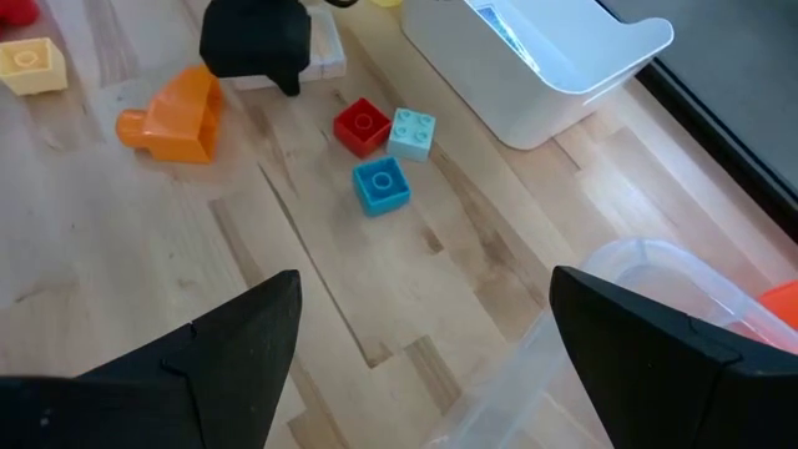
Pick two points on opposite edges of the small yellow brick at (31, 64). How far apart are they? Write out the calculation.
True span ≈ 3.7 cm
Edge pixels: (29, 40), (35, 92)
Span in pixels = sqrt((35 - 29)^2 + (92 - 40)^2) = 52 px
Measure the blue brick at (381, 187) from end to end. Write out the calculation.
True span ≈ 3.7 cm
Edge pixels: (373, 161), (390, 211)
Span in pixels = sqrt((390 - 373)^2 + (211 - 161)^2) = 53 px
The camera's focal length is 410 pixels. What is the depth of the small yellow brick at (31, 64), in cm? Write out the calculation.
Distance = focal length * true span / span in pixels = 410 * 3.7 / 52 = 29.2 cm
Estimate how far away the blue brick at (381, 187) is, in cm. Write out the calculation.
Distance = focal length * true span / span in pixels = 410 * 3.7 / 53 = 28.6 cm
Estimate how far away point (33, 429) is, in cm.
3.6
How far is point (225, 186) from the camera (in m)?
0.29
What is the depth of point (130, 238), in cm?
26.6
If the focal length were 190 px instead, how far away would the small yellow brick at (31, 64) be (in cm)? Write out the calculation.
Distance = focal length * true span / span in pixels = 190 * 3.7 / 52 = 13.5 cm
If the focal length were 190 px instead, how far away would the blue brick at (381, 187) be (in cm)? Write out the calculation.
Distance = focal length * true span / span in pixels = 190 * 3.7 / 53 = 13.3 cm
